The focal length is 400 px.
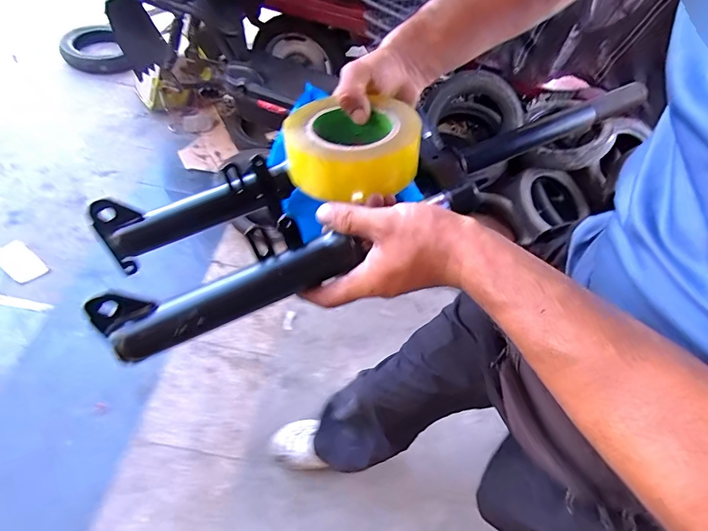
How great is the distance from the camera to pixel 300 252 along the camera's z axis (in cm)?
33.4

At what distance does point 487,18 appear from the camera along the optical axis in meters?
0.414

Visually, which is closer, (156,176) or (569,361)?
(569,361)

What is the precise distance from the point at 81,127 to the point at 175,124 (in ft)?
1.220

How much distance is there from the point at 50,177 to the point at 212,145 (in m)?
0.600

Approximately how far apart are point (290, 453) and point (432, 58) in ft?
3.253

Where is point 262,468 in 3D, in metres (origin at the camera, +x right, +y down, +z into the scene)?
(-0.245, 0.542, 1.077)

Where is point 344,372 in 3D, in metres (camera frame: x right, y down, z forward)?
(-0.028, 0.335, 1.261)

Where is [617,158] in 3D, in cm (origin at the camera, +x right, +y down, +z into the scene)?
(108.9, -44.3, 166.8)

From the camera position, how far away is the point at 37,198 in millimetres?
1412

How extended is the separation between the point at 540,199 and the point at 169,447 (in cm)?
163.6

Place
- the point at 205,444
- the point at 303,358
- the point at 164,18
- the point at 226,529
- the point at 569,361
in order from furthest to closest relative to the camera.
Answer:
the point at 164,18 > the point at 303,358 > the point at 205,444 > the point at 226,529 > the point at 569,361

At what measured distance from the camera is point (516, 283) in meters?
0.260

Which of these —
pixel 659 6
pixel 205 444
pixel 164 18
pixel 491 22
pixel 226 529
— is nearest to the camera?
pixel 491 22

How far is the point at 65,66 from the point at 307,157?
2.042 m

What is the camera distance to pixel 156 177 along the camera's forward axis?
1.668 m

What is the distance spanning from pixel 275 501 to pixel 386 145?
1022 mm

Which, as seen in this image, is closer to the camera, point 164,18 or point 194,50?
point 194,50

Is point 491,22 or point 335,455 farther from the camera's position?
point 335,455

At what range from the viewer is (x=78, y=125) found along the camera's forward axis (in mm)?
1690

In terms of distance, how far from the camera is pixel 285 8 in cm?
159.0

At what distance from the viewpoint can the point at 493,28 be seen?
0.423 m

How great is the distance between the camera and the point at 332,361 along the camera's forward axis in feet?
4.175
